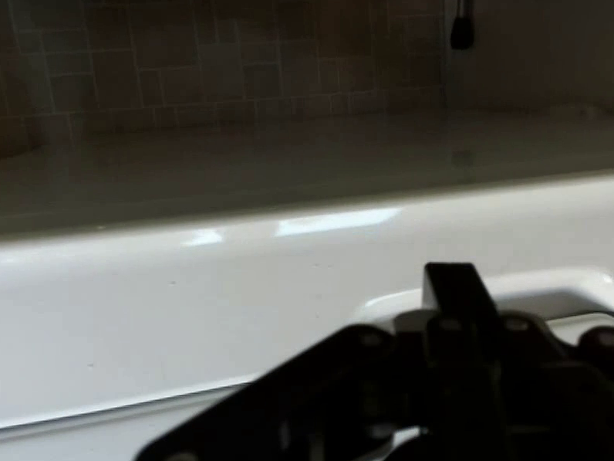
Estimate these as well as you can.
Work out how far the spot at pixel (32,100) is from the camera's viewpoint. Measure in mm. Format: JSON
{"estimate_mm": 1050}

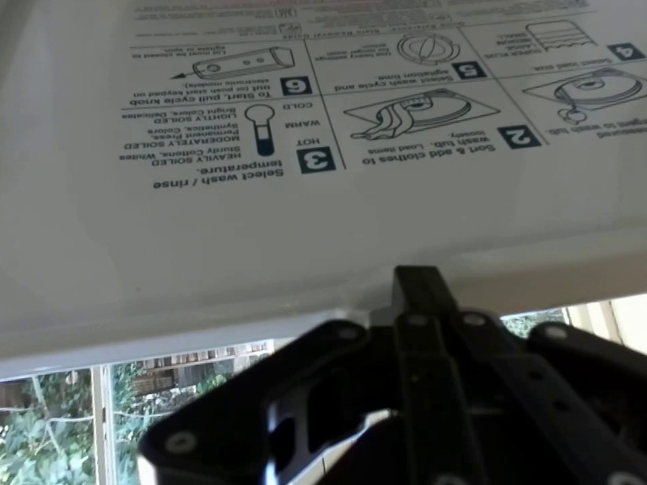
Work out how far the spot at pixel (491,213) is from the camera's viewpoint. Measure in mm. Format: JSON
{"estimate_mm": 199}

